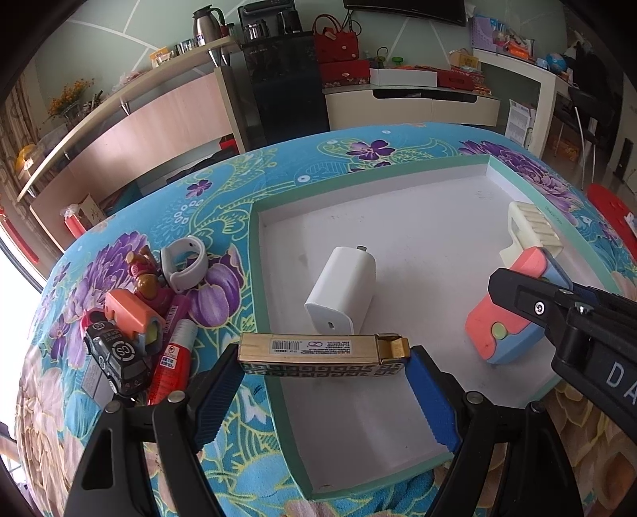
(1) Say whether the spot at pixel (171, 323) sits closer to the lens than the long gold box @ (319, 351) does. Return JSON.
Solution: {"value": false}
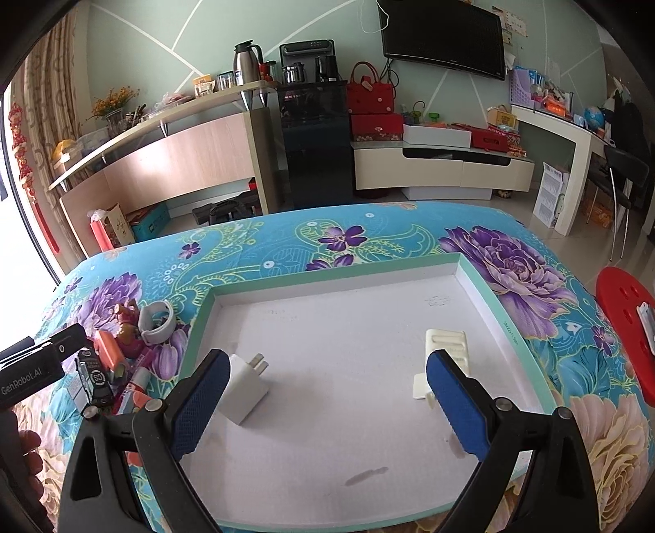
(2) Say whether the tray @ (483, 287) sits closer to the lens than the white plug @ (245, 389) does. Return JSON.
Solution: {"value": false}
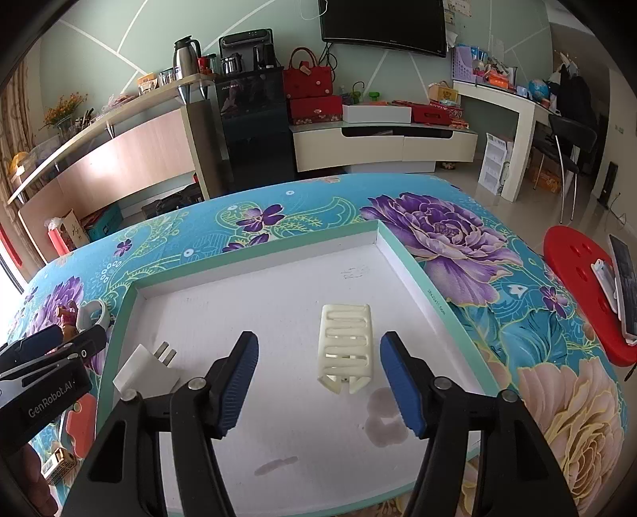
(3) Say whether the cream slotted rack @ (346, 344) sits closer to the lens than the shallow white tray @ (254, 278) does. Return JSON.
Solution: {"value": true}
